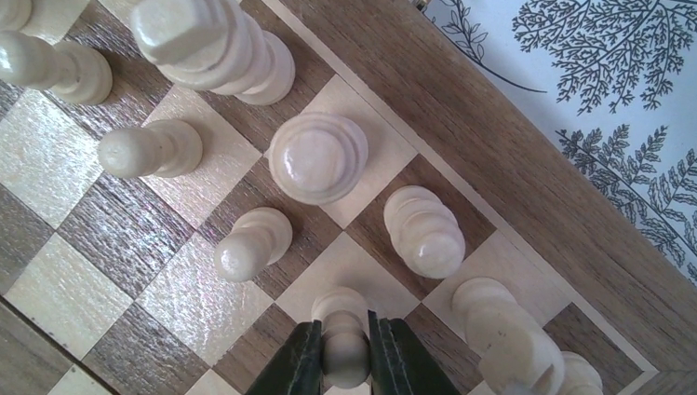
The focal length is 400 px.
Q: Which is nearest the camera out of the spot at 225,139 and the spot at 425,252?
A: the spot at 425,252
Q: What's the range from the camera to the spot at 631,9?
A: 12.3 cm
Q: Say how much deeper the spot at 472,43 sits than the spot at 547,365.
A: 5.0 cm
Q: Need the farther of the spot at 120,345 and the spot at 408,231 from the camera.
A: the spot at 120,345
